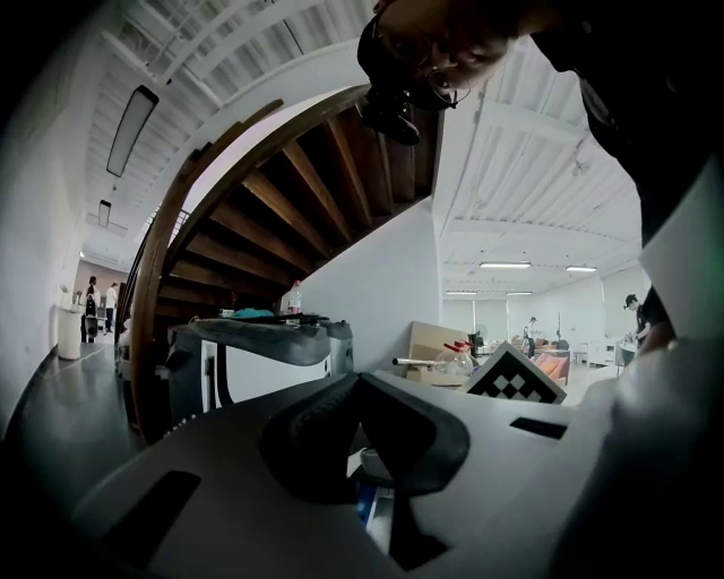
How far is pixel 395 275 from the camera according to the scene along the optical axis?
169.1cm

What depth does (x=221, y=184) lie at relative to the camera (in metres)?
0.691

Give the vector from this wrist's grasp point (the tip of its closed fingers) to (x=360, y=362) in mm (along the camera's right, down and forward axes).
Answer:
(17, 674, 1501)

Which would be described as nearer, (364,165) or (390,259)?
(364,165)

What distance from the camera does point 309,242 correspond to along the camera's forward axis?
1.443 meters

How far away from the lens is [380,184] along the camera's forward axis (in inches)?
51.28

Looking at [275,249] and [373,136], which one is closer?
[373,136]

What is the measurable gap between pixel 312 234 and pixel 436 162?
1273 mm

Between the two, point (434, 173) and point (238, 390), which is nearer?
point (238, 390)

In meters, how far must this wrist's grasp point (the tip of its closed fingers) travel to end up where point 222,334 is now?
0.587

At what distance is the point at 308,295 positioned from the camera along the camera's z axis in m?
1.825

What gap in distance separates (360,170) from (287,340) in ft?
4.197

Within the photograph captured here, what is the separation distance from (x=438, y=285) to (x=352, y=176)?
125.0 centimetres

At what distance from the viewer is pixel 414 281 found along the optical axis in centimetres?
165.3

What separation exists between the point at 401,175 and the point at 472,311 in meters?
5.531

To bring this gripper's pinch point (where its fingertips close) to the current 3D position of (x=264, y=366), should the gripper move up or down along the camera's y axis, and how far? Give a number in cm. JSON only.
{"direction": "down", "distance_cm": 17.7}

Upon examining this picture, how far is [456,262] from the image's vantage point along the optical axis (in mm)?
3771

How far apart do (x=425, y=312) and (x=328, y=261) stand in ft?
3.724

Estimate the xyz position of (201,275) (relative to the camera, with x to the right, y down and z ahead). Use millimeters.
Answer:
(-1222, -108, 1064)

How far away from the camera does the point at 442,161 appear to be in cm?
110.1

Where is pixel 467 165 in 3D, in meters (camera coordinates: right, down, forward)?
(0.916, -1.031, 1.092)

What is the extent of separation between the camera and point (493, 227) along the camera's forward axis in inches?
82.00

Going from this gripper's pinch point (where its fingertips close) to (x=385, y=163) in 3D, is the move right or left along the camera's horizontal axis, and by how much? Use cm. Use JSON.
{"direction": "right", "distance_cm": 19.6}

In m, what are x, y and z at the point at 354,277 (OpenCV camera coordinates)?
(-0.033, -0.119, 1.756)

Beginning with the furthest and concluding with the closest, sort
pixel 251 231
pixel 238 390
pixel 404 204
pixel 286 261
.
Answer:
pixel 404 204 → pixel 286 261 → pixel 251 231 → pixel 238 390

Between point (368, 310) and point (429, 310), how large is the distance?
0.602 meters

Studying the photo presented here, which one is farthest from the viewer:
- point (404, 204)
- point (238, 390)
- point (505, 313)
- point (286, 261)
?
point (505, 313)
